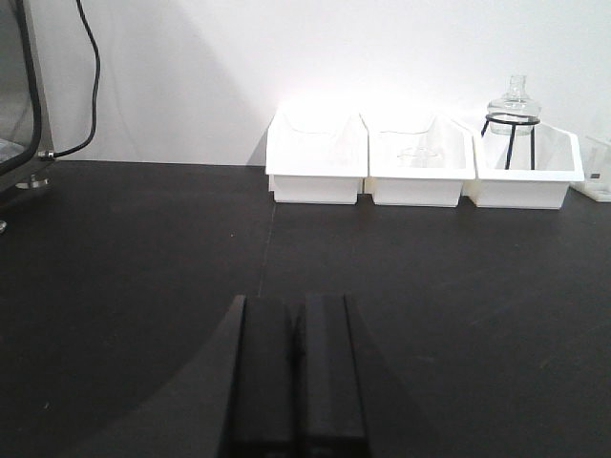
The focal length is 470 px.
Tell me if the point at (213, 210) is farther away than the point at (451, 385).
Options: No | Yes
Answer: Yes
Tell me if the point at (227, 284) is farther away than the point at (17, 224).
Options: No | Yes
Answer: No
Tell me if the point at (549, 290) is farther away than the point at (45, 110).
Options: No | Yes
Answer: No
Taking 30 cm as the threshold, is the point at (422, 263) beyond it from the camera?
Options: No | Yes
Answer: Yes
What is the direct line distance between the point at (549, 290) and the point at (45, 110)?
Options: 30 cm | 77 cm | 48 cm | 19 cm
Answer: 77 cm
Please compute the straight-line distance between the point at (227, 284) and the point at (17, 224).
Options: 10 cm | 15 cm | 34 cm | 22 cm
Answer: 34 cm
